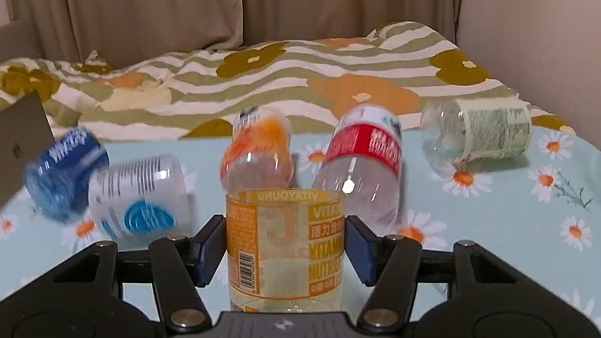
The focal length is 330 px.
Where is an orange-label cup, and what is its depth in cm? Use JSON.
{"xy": [284, 234], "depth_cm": 11.2}
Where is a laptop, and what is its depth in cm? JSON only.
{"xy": [15, 141], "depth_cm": 57.4}
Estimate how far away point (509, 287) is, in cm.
5.6
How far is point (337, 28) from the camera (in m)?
1.41
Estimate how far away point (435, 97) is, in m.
0.78
